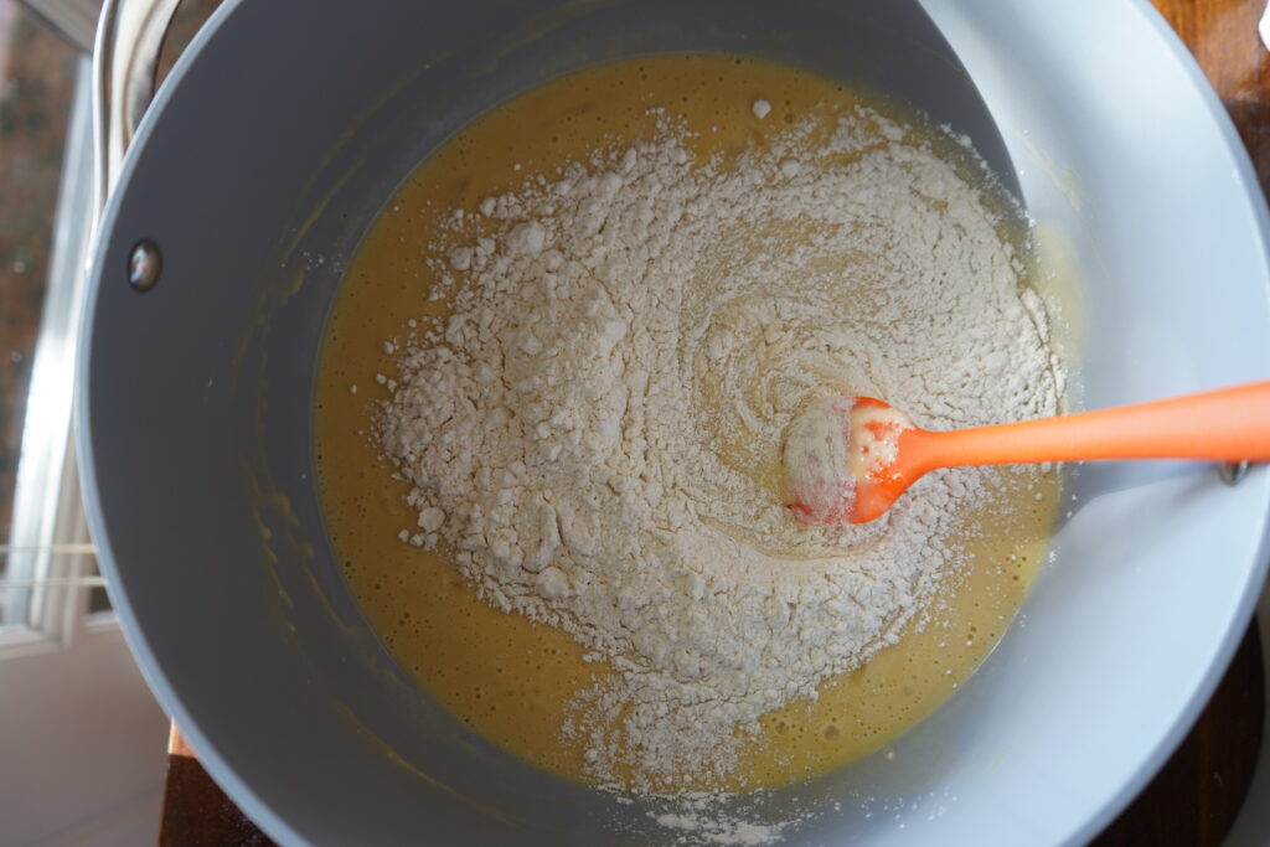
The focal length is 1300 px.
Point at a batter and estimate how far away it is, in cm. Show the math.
Pixel: (543, 656)
Endpoints: (422, 169), (834, 769)
Size in pixels = √((834 - 422)² + (769 - 169)²) = 728 px
Real size ≈ 22.0 cm
Distance = focal length × real size / size in pixels = 1300 × 22.0 / 728 = 39.3 cm
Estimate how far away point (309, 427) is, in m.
0.400
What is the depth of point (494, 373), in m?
0.390
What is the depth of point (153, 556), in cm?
33.4
